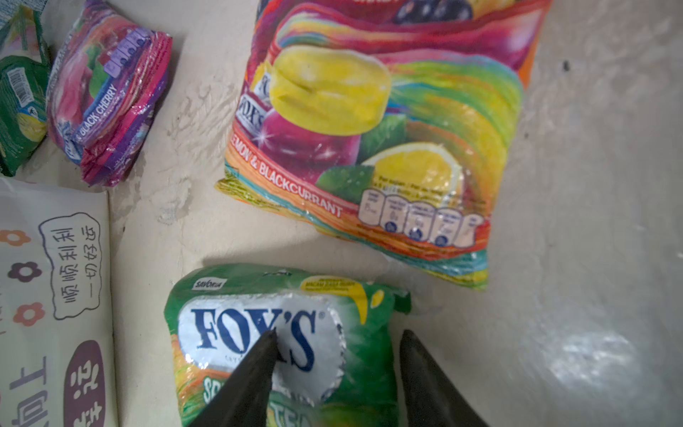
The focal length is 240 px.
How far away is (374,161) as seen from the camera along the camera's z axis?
82 mm

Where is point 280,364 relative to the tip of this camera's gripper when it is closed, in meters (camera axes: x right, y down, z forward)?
(-0.021, 0.005, -0.002)

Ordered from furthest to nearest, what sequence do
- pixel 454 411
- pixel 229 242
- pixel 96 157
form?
pixel 96 157
pixel 229 242
pixel 454 411

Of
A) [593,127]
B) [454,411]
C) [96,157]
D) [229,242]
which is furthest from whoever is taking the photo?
[96,157]

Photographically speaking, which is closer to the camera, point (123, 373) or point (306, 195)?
point (306, 195)

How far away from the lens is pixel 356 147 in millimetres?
84

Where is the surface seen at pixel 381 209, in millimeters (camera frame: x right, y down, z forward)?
(15, -1, 83)

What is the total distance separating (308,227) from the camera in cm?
12.9

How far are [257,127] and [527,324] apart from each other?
128 mm

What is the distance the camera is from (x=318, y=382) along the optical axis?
8.4 cm

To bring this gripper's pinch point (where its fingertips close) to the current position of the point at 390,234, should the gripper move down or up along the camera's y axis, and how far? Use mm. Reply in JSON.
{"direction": "up", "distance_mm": 43}

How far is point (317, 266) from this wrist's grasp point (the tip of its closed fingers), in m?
0.040

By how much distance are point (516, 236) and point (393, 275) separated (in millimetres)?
49

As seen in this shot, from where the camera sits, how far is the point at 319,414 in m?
0.082

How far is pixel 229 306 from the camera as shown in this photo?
0.360 feet

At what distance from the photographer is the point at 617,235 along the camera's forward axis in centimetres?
7.8

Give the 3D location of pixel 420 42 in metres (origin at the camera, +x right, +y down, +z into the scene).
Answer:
(0.027, -0.051, 0.077)

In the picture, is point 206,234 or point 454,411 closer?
point 454,411

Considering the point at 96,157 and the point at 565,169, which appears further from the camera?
the point at 96,157

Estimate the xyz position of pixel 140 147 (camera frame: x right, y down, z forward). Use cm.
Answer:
(-16.5, -5.0, 20.1)

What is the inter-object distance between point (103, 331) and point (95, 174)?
0.118 m

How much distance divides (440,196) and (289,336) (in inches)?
2.86

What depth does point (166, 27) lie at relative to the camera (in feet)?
0.619

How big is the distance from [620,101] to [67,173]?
1.392 feet

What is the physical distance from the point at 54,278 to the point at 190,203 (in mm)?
107

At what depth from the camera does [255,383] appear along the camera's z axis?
72 mm

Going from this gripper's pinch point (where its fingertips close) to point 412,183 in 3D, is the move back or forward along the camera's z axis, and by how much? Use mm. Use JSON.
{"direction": "back", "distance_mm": 17}
